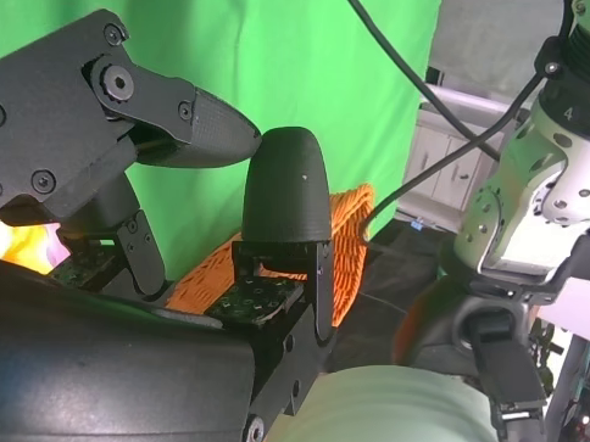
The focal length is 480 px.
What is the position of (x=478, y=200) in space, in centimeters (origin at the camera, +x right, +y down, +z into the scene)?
(11.9, -1.3, 31.6)

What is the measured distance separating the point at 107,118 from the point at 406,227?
4.338ft

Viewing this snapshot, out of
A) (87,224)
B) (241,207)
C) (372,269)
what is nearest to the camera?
(87,224)

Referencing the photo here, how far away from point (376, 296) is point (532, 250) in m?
0.94

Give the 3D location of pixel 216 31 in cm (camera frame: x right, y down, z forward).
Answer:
(-5.4, -13.1, 32.5)

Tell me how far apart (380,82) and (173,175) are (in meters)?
0.35

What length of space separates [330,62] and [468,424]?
1.142 ft

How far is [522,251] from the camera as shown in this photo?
29.6 cm

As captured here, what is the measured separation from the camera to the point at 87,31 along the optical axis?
0.326 ft

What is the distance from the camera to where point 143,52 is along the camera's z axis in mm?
278

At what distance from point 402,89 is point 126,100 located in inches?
24.38

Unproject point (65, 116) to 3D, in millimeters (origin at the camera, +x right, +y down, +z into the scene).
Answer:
(-47, -22, 95)

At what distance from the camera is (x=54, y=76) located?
93 millimetres

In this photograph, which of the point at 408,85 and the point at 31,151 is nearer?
the point at 31,151

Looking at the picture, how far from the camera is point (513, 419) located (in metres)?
0.28

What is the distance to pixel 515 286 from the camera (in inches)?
12.09

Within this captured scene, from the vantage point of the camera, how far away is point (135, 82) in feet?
0.36

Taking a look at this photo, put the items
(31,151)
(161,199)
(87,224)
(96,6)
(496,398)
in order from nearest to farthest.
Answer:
(31,151), (87,224), (96,6), (496,398), (161,199)

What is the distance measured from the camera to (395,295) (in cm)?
121.7

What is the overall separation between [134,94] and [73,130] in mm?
18

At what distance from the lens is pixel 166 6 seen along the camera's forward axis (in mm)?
280

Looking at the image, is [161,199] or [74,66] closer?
[74,66]

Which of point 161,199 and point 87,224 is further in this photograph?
point 161,199
